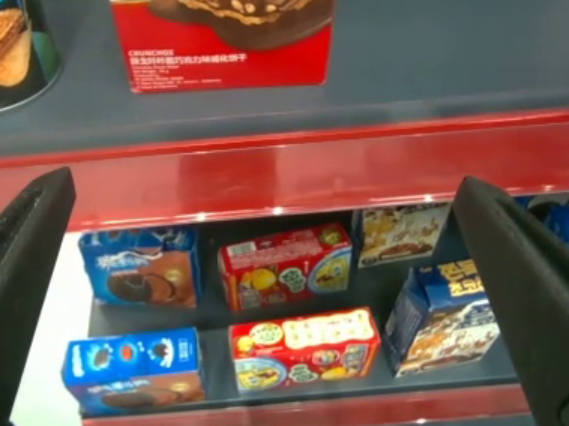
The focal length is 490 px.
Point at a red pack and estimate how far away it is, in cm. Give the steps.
Location: (287, 266)
Edges: (223, 279), (351, 254)
Size in the image = √((351 - 223)² + (279 - 254)²) = 130 px
Real size ≈ 14.9 cm
Depth = focal length × real size / size in the image = 490 × 14.9 / 130 = 56.2 cm
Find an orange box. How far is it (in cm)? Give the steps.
Location: (304, 348)
Edges: (232, 359), (378, 340)
Size in the image = √((378 - 232)² + (359 - 340)²) = 147 px
Real size ≈ 14.4 cm
Depth = focal length × real size / size in the image = 490 × 14.4 / 147 = 48.0 cm
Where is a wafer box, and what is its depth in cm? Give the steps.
Location: (219, 2)
Edges: (114, 17), (331, 17)
Size in the image = 331 - 114 = 217 px
Real size ≈ 9.3 cm
Depth = focal length × real size / size in the image = 490 × 9.3 / 217 = 21.0 cm
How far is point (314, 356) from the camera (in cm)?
48.5
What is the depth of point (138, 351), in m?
0.486
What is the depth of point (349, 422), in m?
0.533
